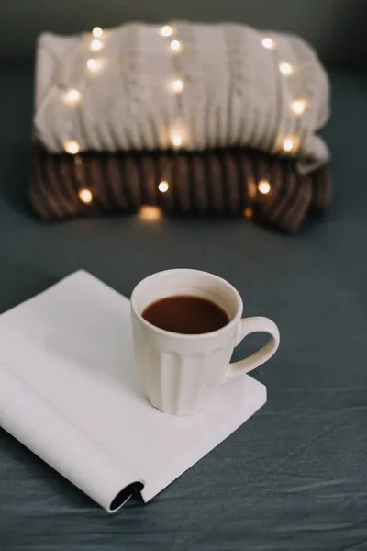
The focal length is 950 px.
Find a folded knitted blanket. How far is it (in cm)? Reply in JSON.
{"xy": [179, 186], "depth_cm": 97.7}
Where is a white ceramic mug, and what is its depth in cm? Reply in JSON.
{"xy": [192, 355], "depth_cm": 70.1}
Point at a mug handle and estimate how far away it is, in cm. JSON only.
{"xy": [261, 353], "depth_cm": 74.0}
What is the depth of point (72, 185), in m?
0.976
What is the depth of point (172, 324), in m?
0.717
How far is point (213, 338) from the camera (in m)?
0.696
